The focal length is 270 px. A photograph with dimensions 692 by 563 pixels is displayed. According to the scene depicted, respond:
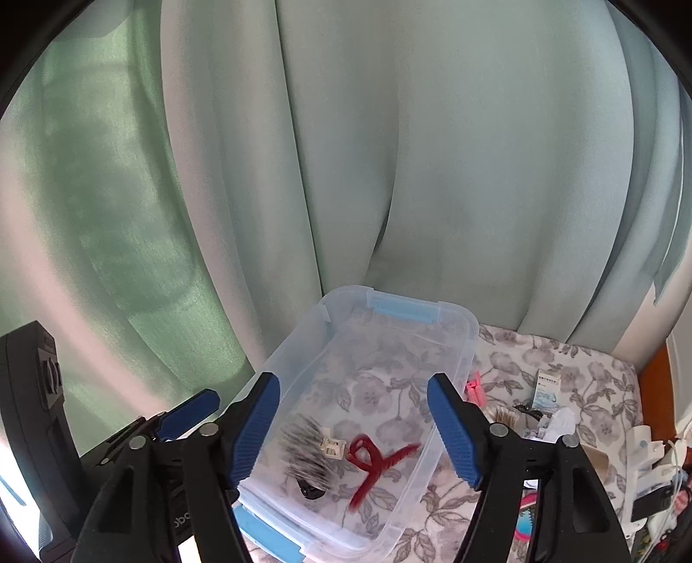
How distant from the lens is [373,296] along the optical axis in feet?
1.162

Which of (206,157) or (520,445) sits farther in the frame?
(206,157)

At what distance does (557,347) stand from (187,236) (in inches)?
24.78

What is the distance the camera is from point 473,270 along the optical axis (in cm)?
38.6

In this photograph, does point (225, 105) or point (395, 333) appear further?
point (395, 333)

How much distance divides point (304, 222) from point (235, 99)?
210mm

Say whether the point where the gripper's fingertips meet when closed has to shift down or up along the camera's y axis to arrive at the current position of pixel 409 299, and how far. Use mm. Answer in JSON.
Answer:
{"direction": "up", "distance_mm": 42}

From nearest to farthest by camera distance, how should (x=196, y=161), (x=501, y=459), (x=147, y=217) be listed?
(x=501, y=459) < (x=196, y=161) < (x=147, y=217)

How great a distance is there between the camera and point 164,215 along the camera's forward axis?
0.810 ft

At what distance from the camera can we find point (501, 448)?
0.215ft

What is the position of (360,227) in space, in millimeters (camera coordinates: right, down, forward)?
(12, -119, 404)

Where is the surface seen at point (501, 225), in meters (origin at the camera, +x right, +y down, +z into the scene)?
(0.203, -0.106, 0.312)

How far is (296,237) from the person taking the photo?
0.373 m

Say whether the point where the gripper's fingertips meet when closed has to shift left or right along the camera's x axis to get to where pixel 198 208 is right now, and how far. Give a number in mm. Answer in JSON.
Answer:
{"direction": "left", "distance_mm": 167}

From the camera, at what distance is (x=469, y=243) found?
35.4 centimetres

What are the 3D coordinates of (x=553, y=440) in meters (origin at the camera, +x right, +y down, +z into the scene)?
(0.236, 0.162, 0.213)

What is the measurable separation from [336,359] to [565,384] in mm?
428

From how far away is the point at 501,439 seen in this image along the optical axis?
0.069m

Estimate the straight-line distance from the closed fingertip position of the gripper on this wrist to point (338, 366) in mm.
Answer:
347

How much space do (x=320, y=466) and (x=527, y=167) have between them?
0.480 m

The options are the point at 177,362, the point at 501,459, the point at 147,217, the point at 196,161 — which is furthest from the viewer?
the point at 177,362

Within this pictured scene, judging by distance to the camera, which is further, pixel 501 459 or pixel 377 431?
pixel 377 431

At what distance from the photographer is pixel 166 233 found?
258 millimetres

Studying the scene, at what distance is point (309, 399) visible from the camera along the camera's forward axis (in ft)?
1.382

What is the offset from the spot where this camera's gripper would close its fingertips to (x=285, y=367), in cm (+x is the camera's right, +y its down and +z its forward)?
(-8.3, 4.1, 17.8)

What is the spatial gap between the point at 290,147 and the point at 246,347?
0.926 feet

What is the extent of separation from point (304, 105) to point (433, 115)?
168 mm
